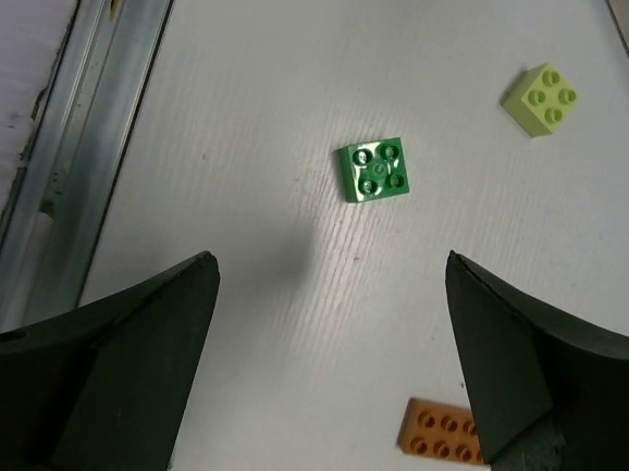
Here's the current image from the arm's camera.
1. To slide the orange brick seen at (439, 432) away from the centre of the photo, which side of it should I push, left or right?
left
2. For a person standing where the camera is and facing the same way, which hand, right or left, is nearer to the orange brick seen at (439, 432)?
right
